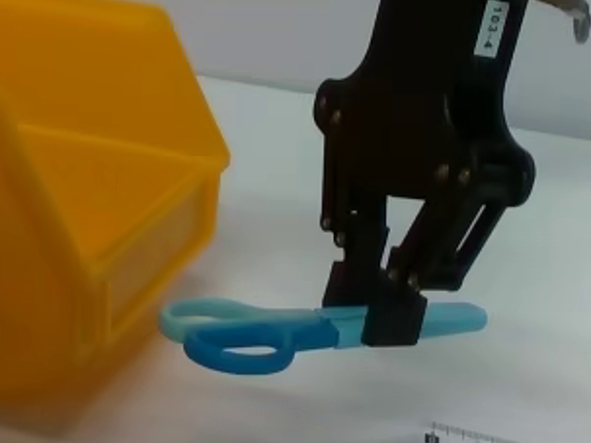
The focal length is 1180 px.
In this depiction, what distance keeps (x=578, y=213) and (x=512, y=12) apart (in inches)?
13.30

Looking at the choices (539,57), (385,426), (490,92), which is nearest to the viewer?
(490,92)

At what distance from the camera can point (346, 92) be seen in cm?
36.3

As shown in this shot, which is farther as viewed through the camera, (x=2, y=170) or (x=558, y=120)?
(x=558, y=120)

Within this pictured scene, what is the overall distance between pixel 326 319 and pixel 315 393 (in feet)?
0.29

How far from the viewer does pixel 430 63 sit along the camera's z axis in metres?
0.35

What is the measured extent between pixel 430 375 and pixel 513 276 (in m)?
0.12

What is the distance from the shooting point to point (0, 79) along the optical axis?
0.51m

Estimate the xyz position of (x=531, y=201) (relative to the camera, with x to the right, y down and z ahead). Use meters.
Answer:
(0.133, -0.011, 0.669)

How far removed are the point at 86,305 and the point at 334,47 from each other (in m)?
0.47

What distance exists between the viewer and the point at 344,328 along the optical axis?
0.37m

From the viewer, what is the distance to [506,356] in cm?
49.5

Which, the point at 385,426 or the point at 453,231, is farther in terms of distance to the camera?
the point at 385,426

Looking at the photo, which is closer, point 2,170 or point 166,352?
point 2,170

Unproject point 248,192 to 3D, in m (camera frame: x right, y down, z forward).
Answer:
(-0.025, -0.016, 0.646)

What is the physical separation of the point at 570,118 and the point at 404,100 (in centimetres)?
48.4

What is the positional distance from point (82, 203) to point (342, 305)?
0.571 ft

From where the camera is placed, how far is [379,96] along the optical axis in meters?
0.36

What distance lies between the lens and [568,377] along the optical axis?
0.48 m

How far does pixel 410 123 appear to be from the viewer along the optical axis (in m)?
0.35

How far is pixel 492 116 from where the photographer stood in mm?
353

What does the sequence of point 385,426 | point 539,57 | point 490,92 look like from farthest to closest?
point 539,57, point 385,426, point 490,92

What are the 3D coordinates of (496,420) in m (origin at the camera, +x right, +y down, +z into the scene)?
(0.074, 0.073, 0.446)
